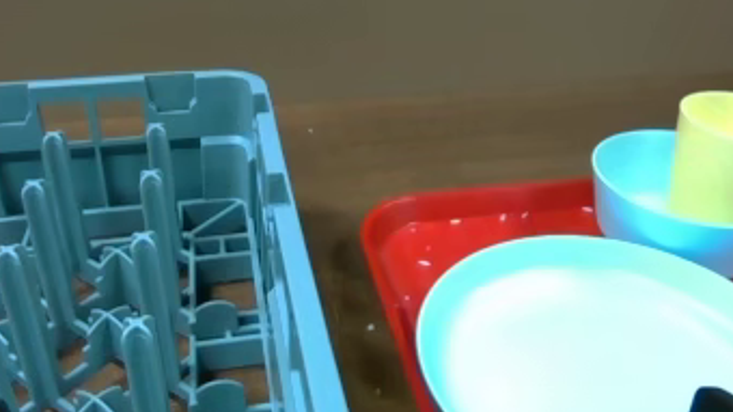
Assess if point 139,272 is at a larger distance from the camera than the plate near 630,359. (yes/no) no
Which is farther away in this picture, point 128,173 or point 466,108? point 466,108
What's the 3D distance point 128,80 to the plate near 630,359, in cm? 31.0
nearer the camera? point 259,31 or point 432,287 point 432,287
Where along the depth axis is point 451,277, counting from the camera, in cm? 38.6
